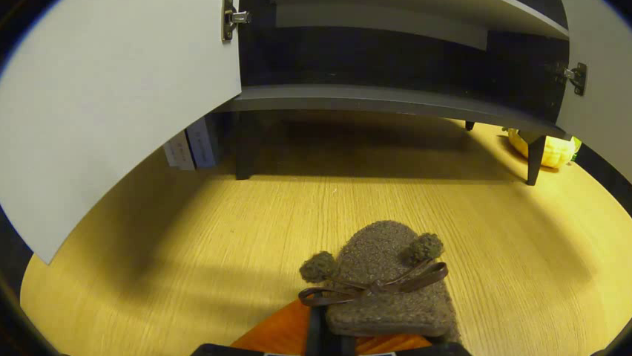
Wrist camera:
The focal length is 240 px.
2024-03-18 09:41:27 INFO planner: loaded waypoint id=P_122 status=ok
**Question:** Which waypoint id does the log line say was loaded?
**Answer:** P_122

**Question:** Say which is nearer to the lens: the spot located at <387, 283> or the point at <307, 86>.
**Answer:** spot located at <387, 283>

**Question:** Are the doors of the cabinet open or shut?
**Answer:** The cabinet doors are open.

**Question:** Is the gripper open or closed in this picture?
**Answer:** It looks closed on a brown fuzzy item.

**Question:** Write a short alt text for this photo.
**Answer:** A fuzzy brown item with a bow and pom-poms is at the gripper, in front of a small cabinet on a pale wooden surface.

